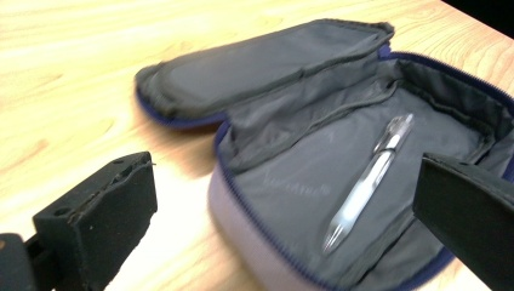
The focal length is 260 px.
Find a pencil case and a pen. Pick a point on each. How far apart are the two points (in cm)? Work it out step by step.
Pencil case: at (304, 87), depth ≈ 19.2 cm
Pen: at (399, 127), depth ≈ 21.1 cm
Gap in the image plane ≈ 8.4 cm
Depth gap = 21.1 − 19.2 = 1.9 cm
Total distance = √(gap in the image plane² + depth gap²) = √(8.4² + 1.9²) = 8.6 cm
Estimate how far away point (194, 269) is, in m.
0.140
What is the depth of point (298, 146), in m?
0.190
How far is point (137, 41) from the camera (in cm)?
24.7
